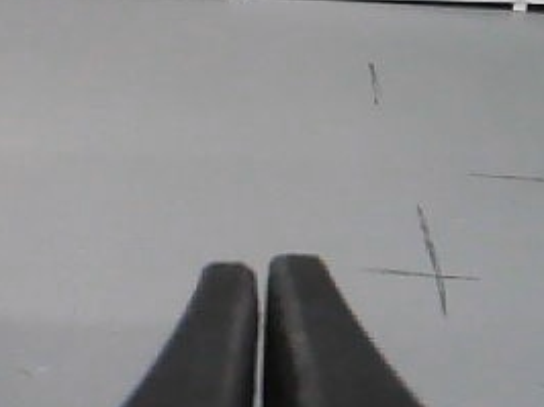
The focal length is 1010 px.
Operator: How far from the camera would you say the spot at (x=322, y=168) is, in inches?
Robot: 84.9 in
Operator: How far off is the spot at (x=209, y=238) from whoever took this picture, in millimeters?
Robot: 1906 mm
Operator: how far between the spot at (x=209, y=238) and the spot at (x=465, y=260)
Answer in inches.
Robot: 18.6 in
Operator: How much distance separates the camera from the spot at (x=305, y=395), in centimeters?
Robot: 9.2 cm
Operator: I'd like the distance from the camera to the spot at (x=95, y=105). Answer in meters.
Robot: 2.363 m
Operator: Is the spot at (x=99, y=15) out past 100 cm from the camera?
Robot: Yes
